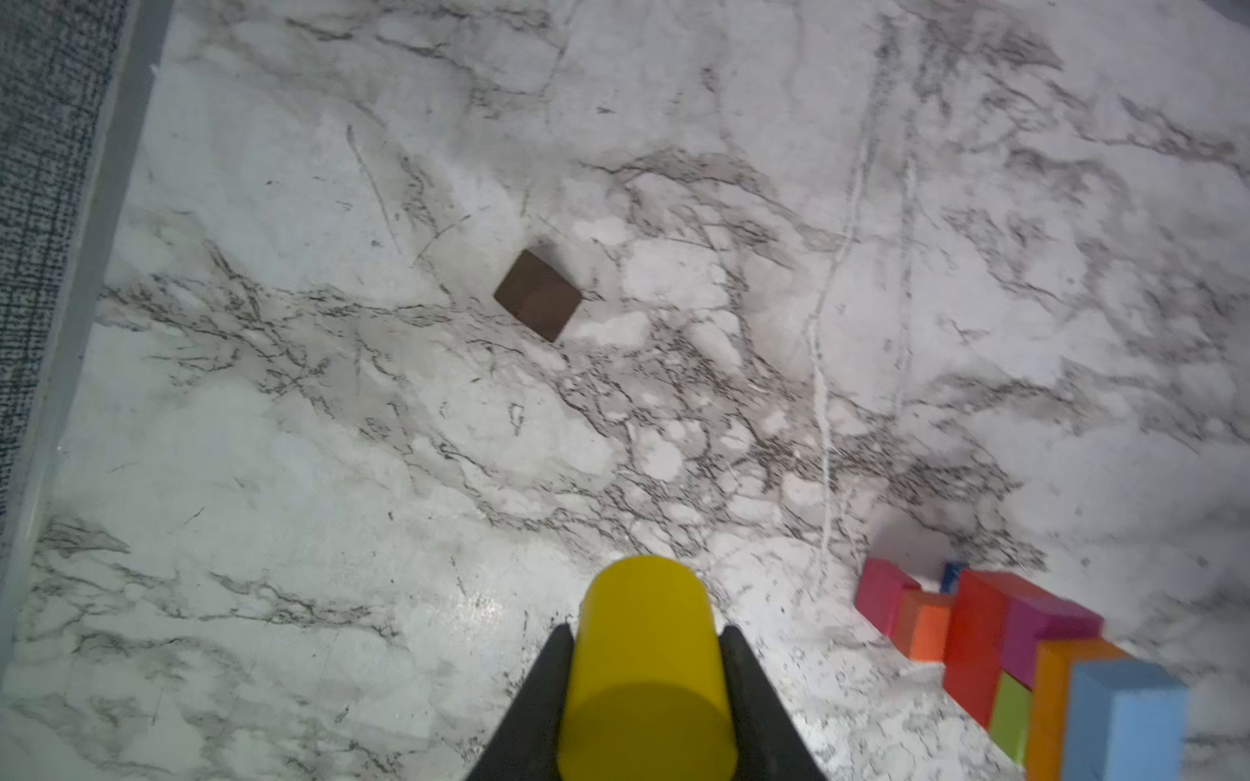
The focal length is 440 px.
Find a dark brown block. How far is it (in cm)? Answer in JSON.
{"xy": [536, 294], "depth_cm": 21.5}
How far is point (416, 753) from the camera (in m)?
0.25
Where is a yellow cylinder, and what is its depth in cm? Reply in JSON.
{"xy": [648, 722], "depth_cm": 6.7}
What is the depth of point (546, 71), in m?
0.22
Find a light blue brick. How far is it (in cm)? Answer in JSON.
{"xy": [1126, 701], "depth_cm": 14.7}
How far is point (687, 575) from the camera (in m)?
0.10
